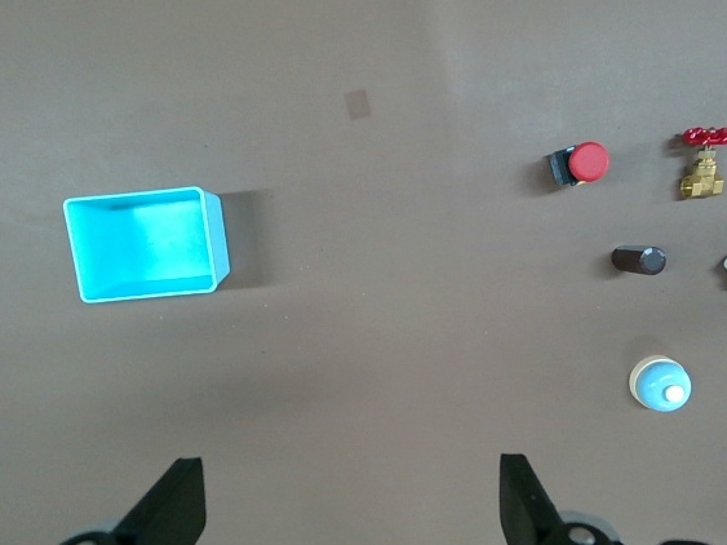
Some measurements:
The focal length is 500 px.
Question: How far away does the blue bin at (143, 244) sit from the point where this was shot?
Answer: The blue bin at (143, 244) sits about 588 mm away.

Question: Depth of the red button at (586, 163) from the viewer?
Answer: The camera is 478 mm from the red button at (586, 163).

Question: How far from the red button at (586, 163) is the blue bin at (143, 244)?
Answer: Estimated: 489 mm.

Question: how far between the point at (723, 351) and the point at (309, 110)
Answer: Roughly 563 mm.

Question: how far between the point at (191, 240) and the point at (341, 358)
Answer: About 221 mm.

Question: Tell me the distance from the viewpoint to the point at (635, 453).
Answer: I'd estimate 599 mm.

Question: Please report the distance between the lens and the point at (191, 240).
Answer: Somewhere near 585 mm.

